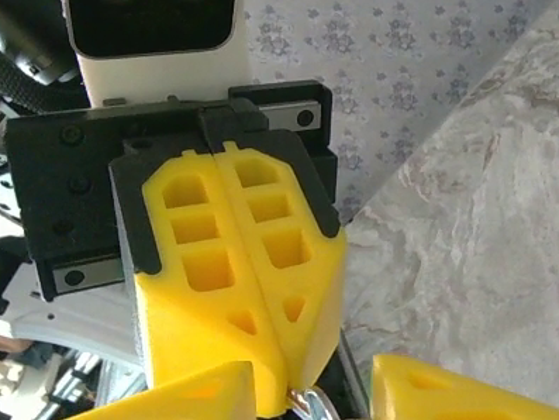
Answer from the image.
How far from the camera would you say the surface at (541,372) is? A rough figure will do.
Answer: Approximately 17 in.
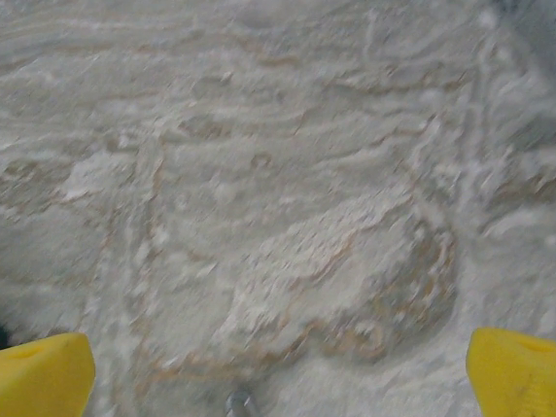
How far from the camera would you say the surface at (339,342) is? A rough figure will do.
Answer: Approximately 9 in.
